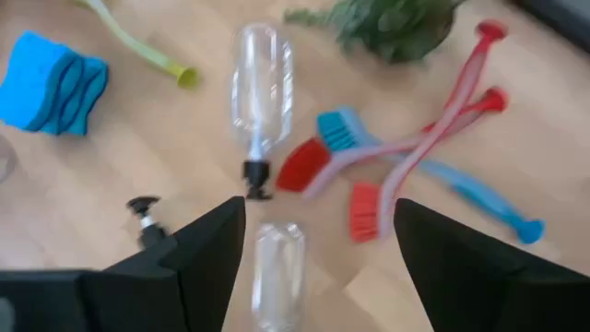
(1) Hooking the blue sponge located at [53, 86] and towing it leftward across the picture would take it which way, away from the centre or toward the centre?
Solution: away from the centre
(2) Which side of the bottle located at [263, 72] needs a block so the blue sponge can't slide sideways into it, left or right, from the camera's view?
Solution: left
